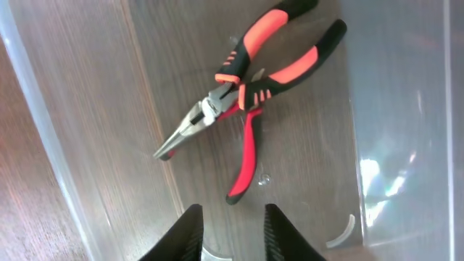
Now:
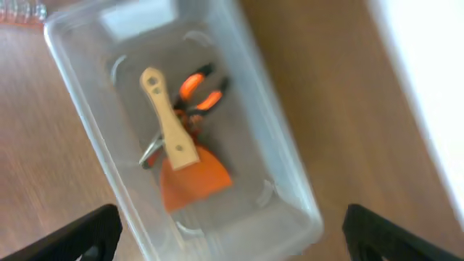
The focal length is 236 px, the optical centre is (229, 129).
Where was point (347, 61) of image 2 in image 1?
out of view
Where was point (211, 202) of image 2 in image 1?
[257, 230]
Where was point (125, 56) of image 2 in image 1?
out of view
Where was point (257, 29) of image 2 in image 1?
out of view
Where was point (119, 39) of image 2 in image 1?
out of view
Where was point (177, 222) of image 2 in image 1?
hidden
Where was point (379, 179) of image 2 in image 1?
out of view
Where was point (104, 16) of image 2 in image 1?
out of view
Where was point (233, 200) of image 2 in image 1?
hidden
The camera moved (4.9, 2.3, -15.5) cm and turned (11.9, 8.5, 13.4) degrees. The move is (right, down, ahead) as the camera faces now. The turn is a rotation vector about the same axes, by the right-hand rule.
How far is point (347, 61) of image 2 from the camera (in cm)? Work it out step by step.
Match in image 1: out of view, so can't triangulate
Depth ≈ 39.3 cm
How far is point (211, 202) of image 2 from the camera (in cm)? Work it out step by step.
Match in image 1: (257, 230)
Lens distortion: small
Corrected for the turn = (257, 230) rotated by (-11.9, -8.5, -13.4) degrees = (254, 286)
Disparity in y = 286 - 202 = 84 px
Pixels from centre = 286 - 129 = 157 px
Depth = (focal length × move down - pixels from centre × move ahead) / disparity = (236 × 2.3 - 157 × (-15.5)) / 84 = (542.8 - (-2433.5)) / 84 = 2976.3 / 84 = 35.4 cm
